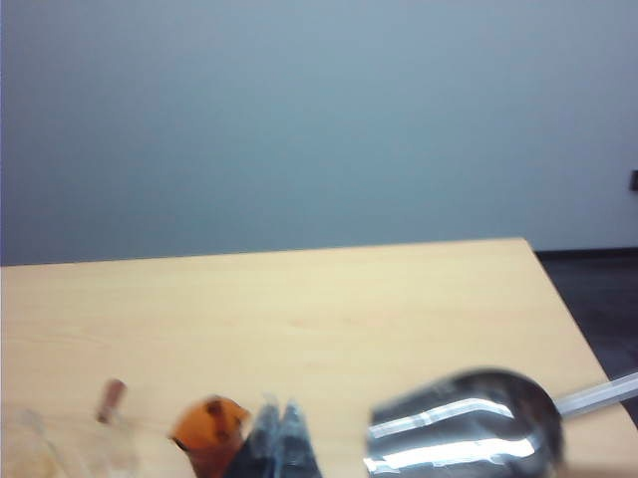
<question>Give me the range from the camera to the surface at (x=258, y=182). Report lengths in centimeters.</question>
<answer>181.7</answer>
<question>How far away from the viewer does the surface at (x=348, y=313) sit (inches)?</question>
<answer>24.4</answer>
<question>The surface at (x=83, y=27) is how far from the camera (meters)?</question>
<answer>1.518</answer>
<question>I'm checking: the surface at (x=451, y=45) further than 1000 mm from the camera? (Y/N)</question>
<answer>Y</answer>
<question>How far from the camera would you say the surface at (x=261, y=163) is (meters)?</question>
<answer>1.777</answer>
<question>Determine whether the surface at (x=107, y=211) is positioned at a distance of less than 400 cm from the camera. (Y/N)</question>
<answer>Y</answer>
